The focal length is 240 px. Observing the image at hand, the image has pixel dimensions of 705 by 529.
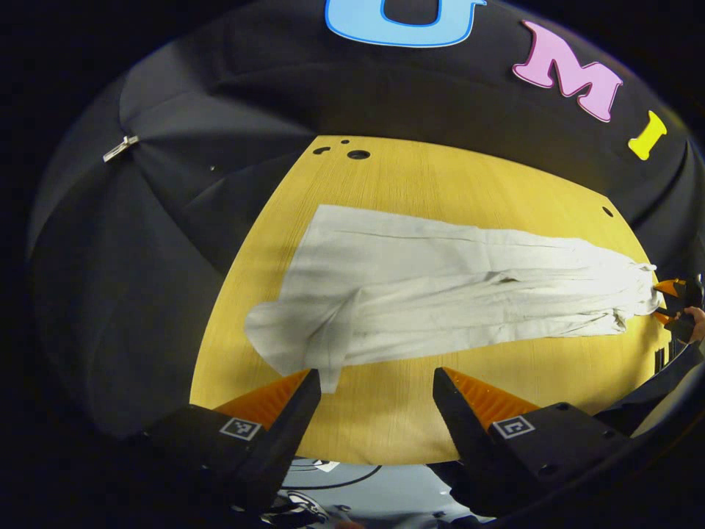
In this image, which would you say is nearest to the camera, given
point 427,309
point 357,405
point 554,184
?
point 357,405

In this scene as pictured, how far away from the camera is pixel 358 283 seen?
287 mm

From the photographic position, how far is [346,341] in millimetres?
238

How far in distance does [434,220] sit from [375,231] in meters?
0.108

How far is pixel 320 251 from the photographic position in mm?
321

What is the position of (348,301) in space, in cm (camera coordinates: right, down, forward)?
(-0.5, 4.9, 27.0)

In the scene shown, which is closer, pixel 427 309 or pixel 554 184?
pixel 427 309

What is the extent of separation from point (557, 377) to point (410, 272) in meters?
0.266

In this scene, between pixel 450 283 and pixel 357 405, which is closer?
pixel 357 405

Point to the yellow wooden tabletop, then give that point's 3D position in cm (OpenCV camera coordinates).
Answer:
[420,184], at (13.7, -19.0, 44.5)

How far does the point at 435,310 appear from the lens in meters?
0.258

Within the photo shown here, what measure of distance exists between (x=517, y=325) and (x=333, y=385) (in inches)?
9.26

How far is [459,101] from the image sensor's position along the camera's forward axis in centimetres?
38.6

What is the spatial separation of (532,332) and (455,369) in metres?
0.126

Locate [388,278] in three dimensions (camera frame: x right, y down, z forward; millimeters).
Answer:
(46, 19, 292)

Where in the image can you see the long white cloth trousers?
(449,294)

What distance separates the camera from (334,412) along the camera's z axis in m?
0.188

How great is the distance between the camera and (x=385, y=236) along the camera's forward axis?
34.0cm

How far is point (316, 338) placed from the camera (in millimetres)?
239
